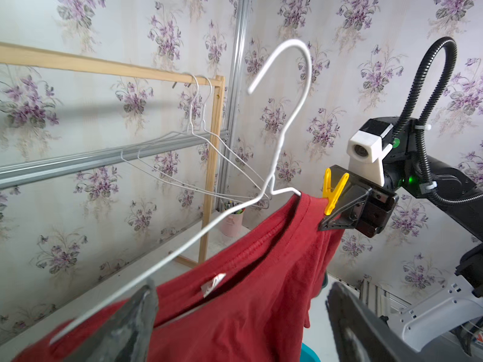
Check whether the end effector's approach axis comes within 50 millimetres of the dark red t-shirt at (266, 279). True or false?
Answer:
false
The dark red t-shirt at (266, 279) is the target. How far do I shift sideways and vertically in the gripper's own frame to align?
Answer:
right by 24 millimetres and down by 102 millimetres
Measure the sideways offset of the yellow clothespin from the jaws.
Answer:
right by 117 millimetres
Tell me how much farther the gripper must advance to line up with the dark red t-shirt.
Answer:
87 millimetres
